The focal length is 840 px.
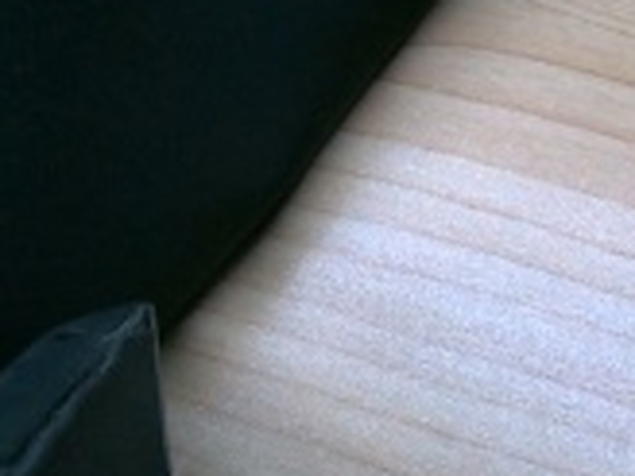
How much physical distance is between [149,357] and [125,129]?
25 mm

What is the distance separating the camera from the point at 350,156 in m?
0.132

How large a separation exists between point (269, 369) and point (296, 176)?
0.030 meters

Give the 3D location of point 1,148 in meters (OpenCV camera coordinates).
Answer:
(-0.032, -0.009, 0.093)

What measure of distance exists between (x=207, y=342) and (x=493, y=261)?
42 mm

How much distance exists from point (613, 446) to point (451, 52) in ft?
0.235

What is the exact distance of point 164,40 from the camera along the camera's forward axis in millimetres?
96

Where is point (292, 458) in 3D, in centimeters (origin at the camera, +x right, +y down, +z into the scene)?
(-0.3, 2.8, 10.7)

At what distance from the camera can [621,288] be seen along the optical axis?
0.115 m

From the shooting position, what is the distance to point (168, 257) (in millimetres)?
98

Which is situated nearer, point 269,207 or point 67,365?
point 67,365

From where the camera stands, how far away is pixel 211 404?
112 mm

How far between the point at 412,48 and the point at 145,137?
63 mm

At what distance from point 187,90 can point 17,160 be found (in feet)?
0.065

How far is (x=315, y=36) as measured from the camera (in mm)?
112

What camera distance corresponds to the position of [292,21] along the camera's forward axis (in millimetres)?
107

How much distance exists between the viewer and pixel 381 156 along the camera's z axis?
0.431 ft

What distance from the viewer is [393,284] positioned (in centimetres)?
11.9

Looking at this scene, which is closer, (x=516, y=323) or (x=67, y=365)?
(x=67, y=365)

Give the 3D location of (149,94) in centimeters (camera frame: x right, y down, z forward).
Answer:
(-1.8, -1.5, 9.5)
